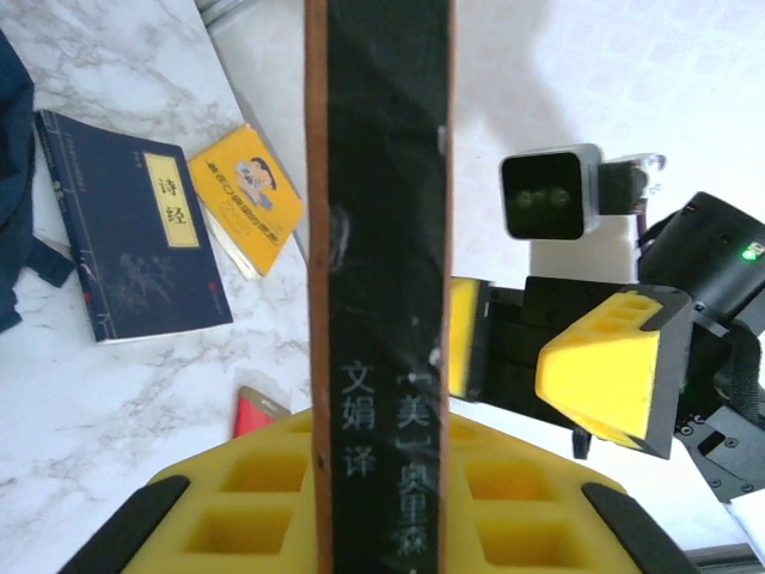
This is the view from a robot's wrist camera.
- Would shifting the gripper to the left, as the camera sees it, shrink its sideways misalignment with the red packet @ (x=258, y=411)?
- yes
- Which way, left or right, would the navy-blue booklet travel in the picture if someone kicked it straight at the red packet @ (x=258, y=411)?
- right
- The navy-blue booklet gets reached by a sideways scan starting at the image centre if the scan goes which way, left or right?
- left
